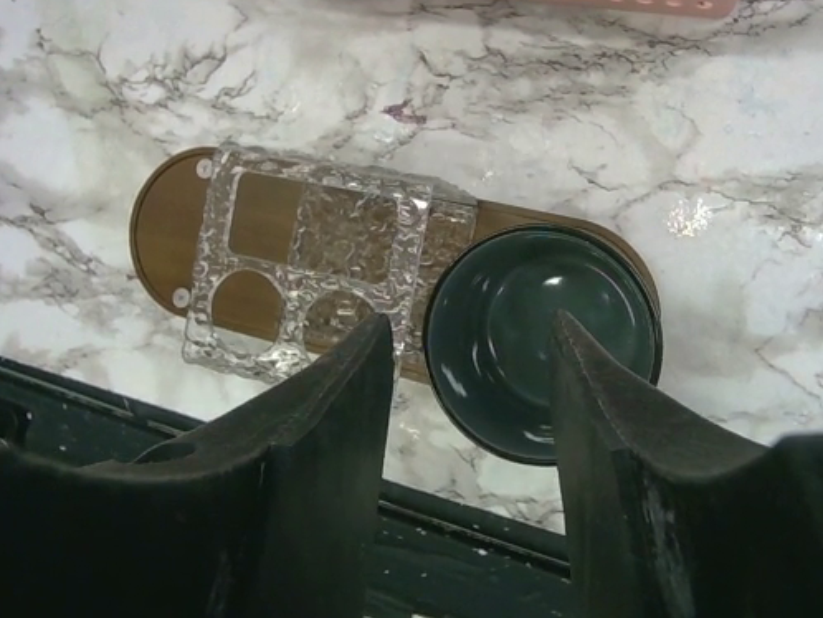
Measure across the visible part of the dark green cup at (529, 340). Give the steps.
Physical size ≈ 9.0 cm
Edges: (442, 409), (628, 263)
Apparent size = √((628 − 442)² + (409 − 263)²) = 236 px
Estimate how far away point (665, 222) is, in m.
0.35
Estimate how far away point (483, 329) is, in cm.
30.7
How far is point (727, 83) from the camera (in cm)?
34.4
